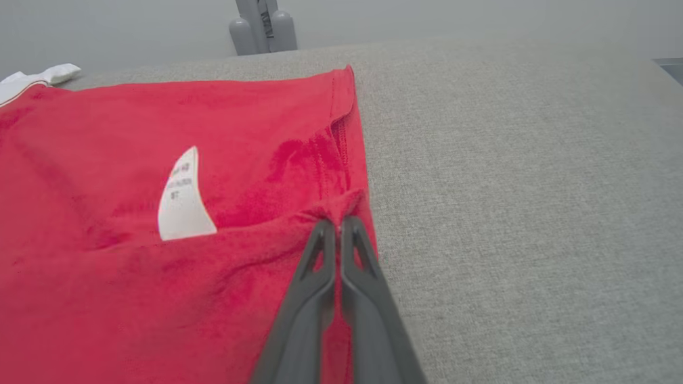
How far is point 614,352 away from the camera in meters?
0.158

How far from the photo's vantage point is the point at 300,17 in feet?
2.004

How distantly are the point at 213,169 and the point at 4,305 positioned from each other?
0.114 meters

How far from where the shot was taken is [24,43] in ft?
1.831

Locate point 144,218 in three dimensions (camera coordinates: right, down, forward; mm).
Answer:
(-104, 14, 176)

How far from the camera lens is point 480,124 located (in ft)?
0.790

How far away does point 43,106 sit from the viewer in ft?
0.800

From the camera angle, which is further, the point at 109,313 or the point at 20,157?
the point at 20,157

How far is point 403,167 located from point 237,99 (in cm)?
13.7

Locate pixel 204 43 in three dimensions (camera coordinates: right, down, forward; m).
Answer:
(-0.260, -0.283, 0.617)

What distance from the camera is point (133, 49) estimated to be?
1.976 ft

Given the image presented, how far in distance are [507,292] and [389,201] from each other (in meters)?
0.076

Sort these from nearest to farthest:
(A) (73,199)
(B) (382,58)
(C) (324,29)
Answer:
(A) (73,199) → (B) (382,58) → (C) (324,29)

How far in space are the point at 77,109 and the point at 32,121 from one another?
0.035 meters

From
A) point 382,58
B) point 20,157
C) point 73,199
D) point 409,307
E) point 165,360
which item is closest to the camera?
point 165,360

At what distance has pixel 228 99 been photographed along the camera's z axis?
254 mm

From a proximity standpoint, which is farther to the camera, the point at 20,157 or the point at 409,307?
the point at 20,157

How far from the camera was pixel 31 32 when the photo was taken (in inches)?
21.52

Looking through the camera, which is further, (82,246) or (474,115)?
(474,115)

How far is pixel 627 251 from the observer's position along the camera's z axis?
18.5 cm

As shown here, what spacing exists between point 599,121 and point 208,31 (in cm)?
61.2

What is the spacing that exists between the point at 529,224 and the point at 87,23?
727 millimetres

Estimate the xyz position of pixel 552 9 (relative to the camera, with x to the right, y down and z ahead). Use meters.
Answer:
(0.429, -0.369, 0.659)
